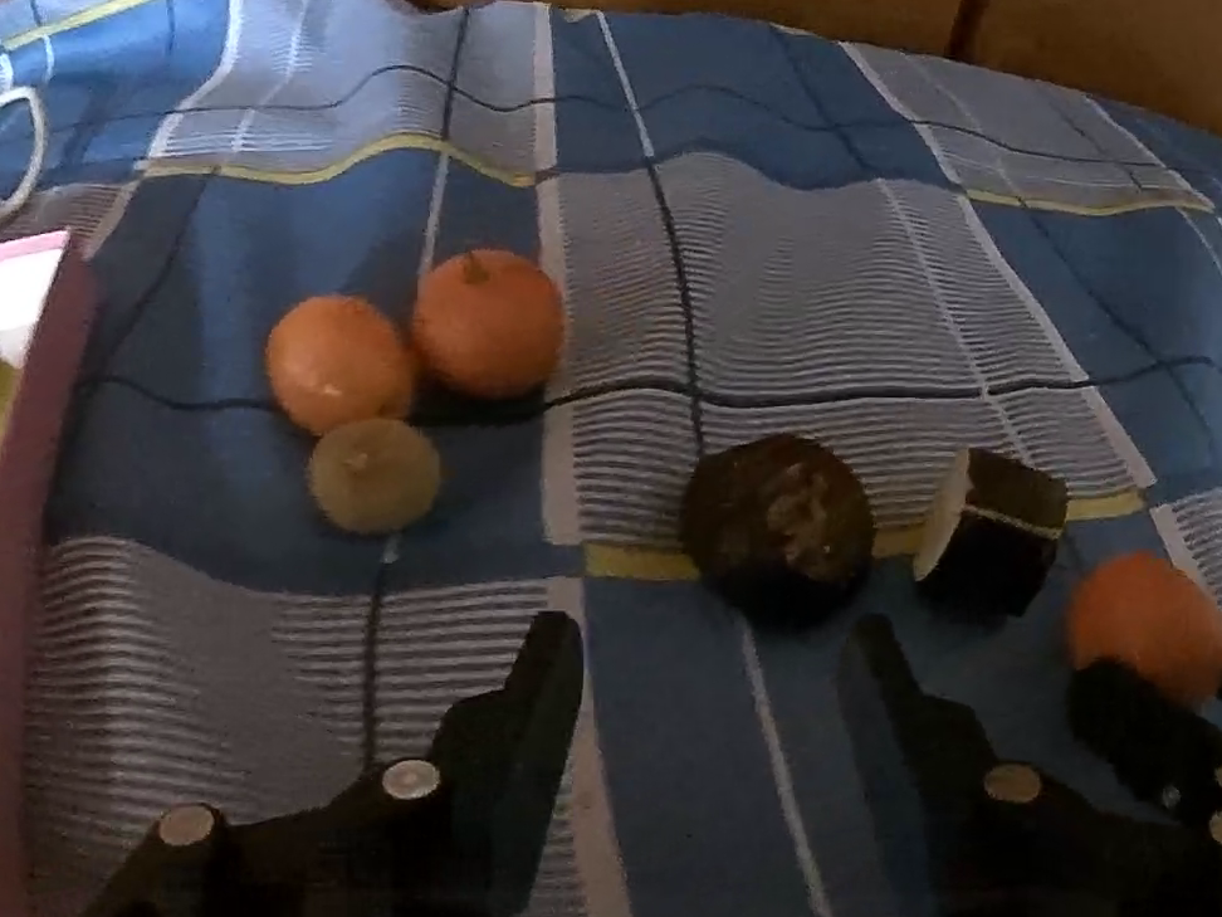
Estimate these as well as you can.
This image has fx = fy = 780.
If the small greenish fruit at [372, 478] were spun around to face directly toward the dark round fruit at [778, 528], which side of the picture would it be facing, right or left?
Right
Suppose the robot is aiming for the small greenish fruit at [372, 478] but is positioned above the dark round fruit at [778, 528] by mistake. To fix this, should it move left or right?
Left
